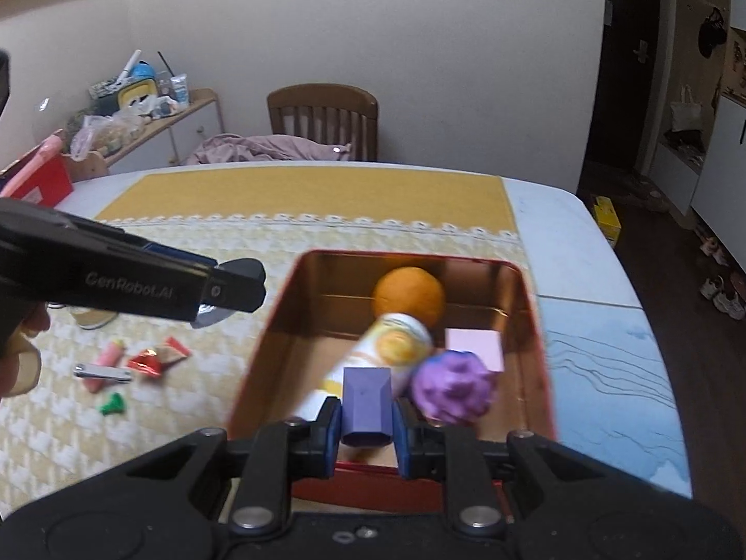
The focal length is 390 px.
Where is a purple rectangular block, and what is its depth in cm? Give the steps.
Pixel: (366, 387)
Edge pixels: (366, 447), (367, 368)
Span in the image = sqrt((367 - 366)^2 + (447 - 368)^2) = 79 px
True span: about 2.9 cm
Depth = focal length * true span / span in the image = 390 * 2.9 / 79 = 14.3 cm
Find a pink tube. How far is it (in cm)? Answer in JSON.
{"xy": [110, 356], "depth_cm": 30.9}
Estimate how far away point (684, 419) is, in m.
0.99
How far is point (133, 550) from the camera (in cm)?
4.2
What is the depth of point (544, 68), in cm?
93.1
